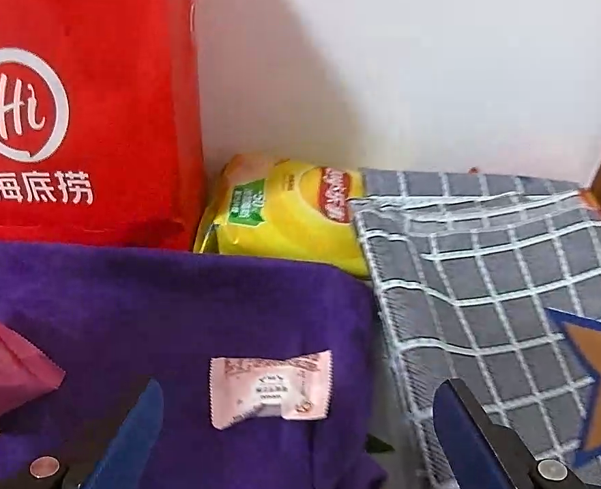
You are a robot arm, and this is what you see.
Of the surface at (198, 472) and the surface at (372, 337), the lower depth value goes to the surface at (198, 472).
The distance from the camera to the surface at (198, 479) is 0.211 m.
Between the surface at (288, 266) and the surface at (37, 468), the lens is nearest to the surface at (37, 468).
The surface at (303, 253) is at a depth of 0.316 m.
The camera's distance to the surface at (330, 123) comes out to 0.379 m.
